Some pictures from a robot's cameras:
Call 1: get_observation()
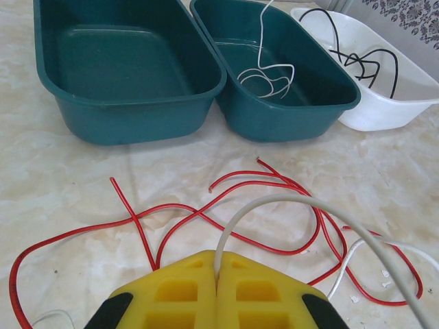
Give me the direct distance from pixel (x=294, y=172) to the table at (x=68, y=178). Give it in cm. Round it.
approx. 22 centimeters
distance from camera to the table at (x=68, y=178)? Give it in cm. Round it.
approx. 23 centimeters
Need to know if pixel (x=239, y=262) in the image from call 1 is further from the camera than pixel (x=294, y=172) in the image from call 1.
no
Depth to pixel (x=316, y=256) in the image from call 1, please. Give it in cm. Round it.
approx. 24 centimeters
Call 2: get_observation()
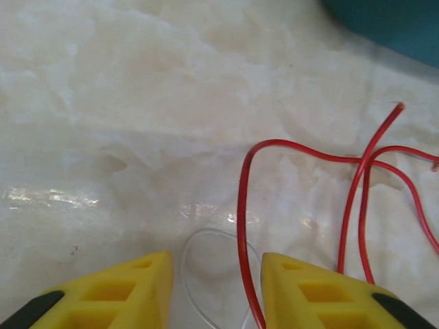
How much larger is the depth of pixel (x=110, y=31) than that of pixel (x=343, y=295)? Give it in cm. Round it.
approx. 6 centimeters
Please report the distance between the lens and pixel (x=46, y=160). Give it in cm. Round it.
approx. 11 centimeters
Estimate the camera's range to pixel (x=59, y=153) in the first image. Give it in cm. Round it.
approx. 24 centimeters
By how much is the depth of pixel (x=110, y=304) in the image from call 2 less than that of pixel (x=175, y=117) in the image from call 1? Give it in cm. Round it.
19 centimeters
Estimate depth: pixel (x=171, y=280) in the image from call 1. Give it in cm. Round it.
approx. 7 centimeters
